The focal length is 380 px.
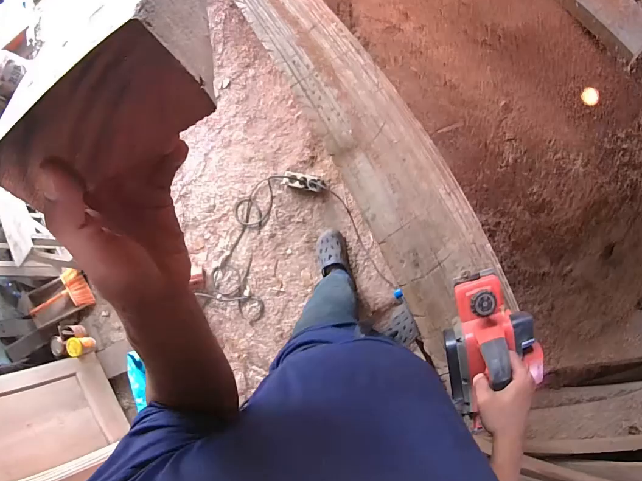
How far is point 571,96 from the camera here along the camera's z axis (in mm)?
630

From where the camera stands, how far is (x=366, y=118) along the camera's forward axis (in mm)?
694

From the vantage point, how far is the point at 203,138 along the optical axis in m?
1.669

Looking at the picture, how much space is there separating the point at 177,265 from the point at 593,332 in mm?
1237

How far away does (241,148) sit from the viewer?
1618 mm

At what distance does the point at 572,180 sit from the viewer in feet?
2.367

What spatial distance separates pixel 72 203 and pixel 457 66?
0.815 meters

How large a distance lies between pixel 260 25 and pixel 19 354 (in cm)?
197.6

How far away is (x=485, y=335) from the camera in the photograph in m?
0.513

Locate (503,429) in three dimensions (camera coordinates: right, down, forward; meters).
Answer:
(0.249, 0.252, 0.410)

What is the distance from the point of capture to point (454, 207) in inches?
25.10

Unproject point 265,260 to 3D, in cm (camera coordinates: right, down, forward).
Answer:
(-23.6, 8.7, 159.5)

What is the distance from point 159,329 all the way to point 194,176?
5.075 ft

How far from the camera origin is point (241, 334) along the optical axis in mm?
1609

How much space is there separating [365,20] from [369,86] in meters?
0.289

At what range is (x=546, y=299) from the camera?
3.205ft

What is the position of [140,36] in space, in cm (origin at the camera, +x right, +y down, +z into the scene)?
(-6.2, -7.2, 10.6)
